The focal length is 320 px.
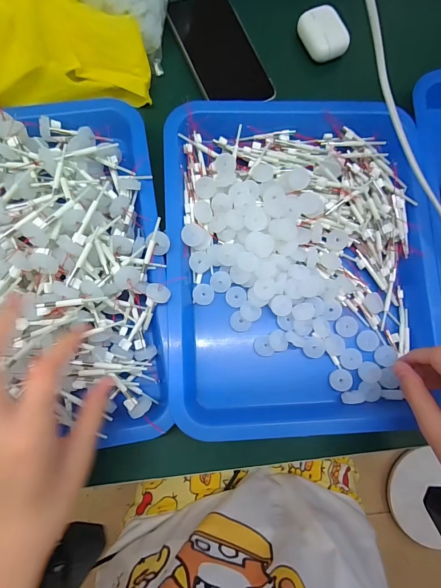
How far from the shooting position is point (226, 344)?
31.6cm

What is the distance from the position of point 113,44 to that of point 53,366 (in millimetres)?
328

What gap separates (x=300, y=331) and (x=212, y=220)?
0.463ft

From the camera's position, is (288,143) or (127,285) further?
(288,143)

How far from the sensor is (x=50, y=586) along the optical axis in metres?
0.217

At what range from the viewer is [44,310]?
0.258m

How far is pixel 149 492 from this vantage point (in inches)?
17.46

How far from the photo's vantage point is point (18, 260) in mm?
256

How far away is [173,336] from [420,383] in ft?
0.678

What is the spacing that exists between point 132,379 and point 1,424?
12.3 cm

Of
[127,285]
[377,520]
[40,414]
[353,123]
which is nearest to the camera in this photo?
[40,414]

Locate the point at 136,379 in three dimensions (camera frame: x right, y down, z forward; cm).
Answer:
(-7.9, 8.2, 29.9)

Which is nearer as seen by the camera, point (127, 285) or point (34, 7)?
point (127, 285)

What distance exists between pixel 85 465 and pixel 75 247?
0.162 metres

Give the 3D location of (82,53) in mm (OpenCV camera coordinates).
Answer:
(-140, -242, 348)

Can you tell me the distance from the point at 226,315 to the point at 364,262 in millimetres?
152

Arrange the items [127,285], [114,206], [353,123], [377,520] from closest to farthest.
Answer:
[127,285]
[114,206]
[353,123]
[377,520]

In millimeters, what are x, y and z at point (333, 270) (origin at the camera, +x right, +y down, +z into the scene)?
(114, -22, 322)

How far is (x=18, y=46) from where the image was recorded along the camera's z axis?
1.069 feet

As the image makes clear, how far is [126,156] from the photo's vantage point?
349 mm

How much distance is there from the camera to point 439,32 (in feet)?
1.755

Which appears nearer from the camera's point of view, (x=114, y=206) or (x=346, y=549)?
(x=114, y=206)

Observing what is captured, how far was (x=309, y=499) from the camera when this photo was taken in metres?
0.411
